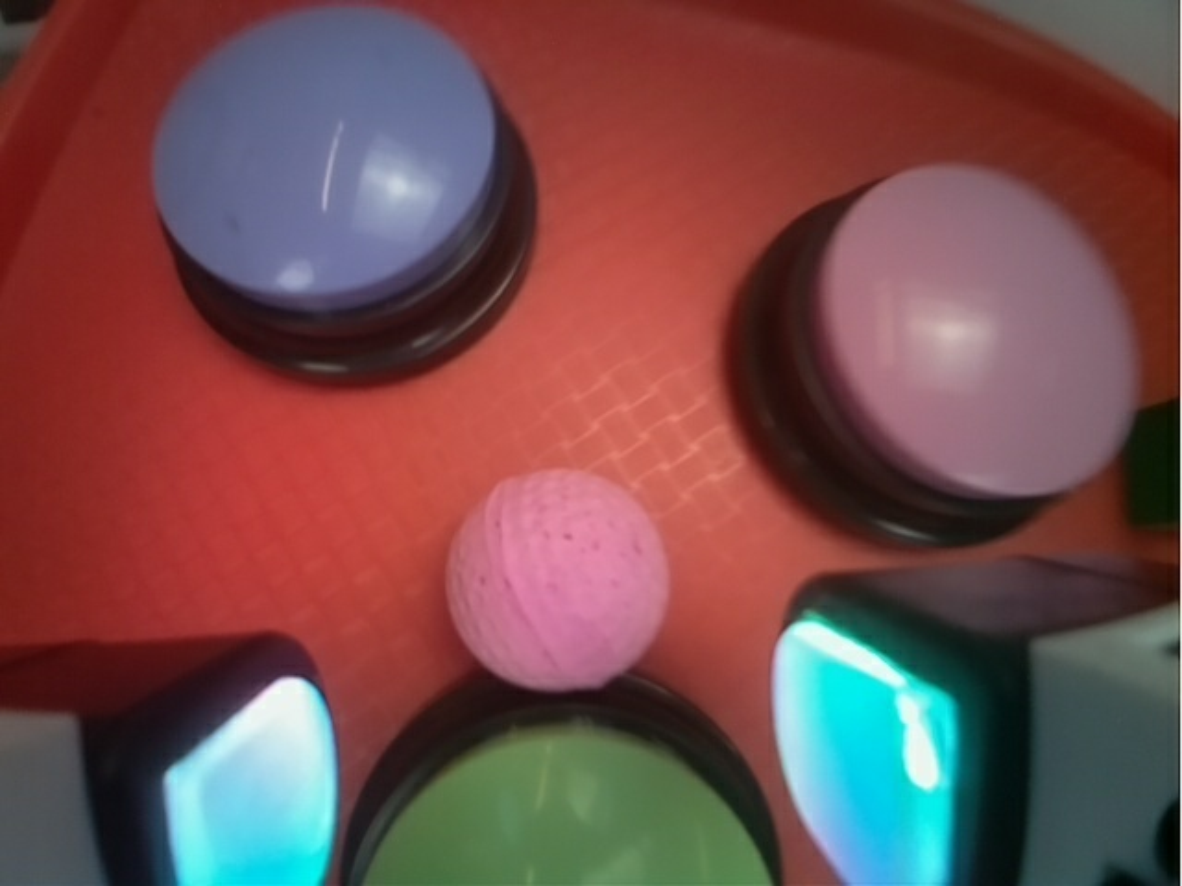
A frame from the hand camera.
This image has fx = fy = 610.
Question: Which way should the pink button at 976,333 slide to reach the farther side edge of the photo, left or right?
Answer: Left

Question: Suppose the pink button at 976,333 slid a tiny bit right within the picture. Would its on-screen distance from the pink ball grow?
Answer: Yes

